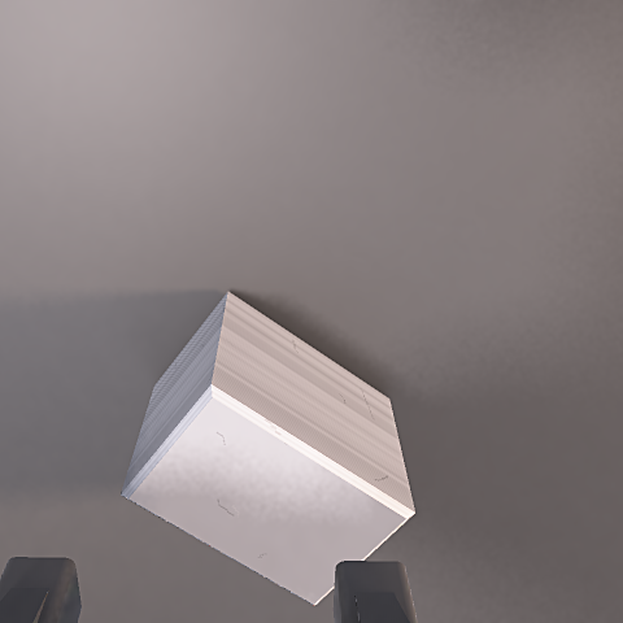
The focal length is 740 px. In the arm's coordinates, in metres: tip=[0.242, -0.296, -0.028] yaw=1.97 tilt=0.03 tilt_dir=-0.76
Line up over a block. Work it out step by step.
Block: pixel (270, 453)
Going straight down, the gripper lands at: (217, 500)
Offset right in the picture ~ 0.009 m
Offset up in the picture ~ 0.011 m
Picture right, in the arm's axes = (cos(yaw), sin(yaw)) = (cos(1.97), sin(1.97)) = (-0.389, 0.921)
Picture up, in the arm's axes = (-sin(yaw), cos(yaw)) = (-0.921, -0.389)
Move = offset right * picture right + offset up * picture up = 0.009 * (-0.389, 0.921) + 0.011 * (-0.921, -0.389) = (-0.014, 0.004) m
Target = tip + move = (0.242, -0.296) + (-0.014, 0.004) = (0.228, -0.292) m
Length of the move = sqrt((-0.014)**2 + 0.004**2) = 0.015 m
Lined up before moving (within 0.02 m)? 0.015 < 0.02, so yes
